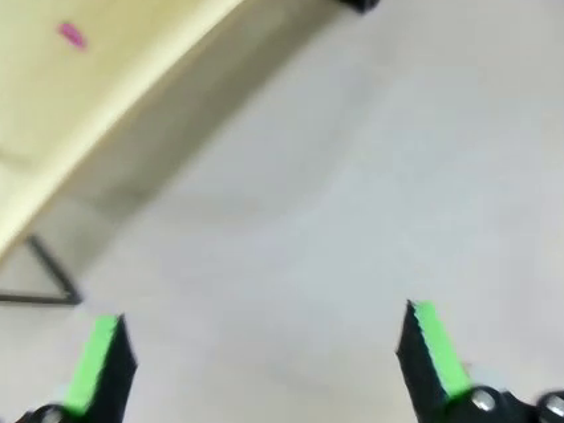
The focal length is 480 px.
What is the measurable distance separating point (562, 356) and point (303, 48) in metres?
0.385

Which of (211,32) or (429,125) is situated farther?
(429,125)

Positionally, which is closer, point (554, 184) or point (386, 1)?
point (554, 184)

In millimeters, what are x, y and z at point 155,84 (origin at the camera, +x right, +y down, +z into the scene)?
(-77, -78, 280)

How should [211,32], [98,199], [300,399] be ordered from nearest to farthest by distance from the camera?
[211,32]
[300,399]
[98,199]

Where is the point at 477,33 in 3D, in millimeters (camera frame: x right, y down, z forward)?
(199, -178, 438)

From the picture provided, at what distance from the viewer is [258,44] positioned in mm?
452

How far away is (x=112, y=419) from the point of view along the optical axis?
0.112 metres

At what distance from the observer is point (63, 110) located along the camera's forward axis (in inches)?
11.00

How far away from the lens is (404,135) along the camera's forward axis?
0.428m

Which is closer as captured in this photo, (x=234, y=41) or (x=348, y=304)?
(x=348, y=304)

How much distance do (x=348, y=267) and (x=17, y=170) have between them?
0.275 meters

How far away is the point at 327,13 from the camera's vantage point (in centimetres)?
45.3

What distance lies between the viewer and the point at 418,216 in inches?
16.36

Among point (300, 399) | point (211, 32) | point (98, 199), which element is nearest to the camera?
point (211, 32)

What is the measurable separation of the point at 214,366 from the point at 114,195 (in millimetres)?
184

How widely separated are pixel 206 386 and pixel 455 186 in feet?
0.939

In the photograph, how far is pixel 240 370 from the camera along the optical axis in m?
0.406

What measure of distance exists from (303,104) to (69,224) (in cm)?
25.3

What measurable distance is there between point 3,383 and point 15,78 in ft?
1.043

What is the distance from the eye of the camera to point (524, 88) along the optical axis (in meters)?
0.427

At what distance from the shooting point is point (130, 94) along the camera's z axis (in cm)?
27.7

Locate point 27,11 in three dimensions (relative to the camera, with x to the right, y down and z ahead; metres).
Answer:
(-0.184, -0.145, 0.294)
